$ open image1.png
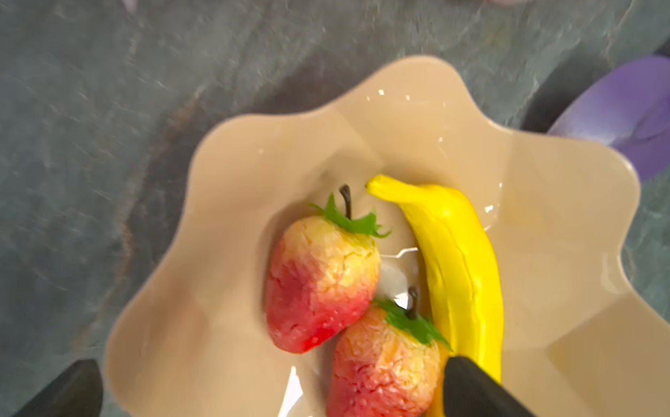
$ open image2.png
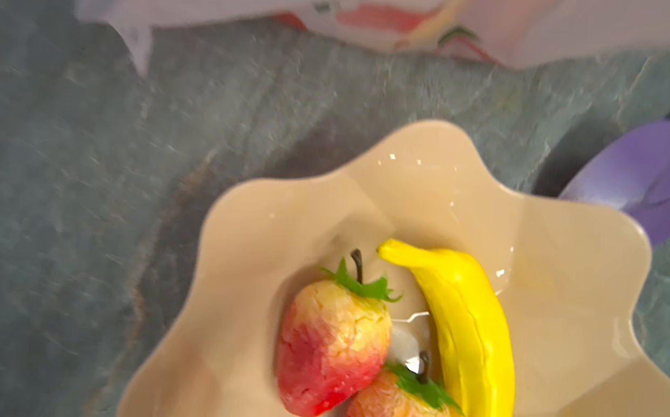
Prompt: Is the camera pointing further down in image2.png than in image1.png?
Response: No

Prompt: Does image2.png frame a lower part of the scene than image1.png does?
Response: No

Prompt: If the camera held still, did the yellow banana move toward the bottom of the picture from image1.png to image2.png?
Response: Yes

